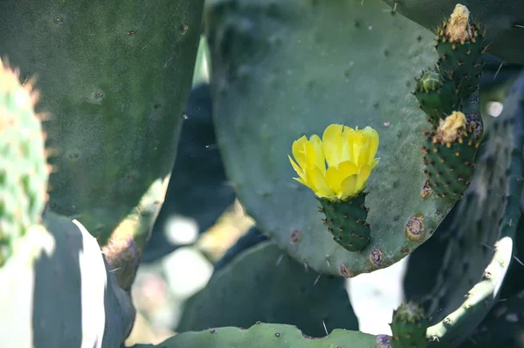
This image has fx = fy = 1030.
Operator: What's the distance from my viewpoint to the yellow flower petal located at (333, 144)? Round it. Answer in a sentence.
Robot: Seen from the camera, the yellow flower petal located at (333, 144) lies at a depth of 0.75 m.
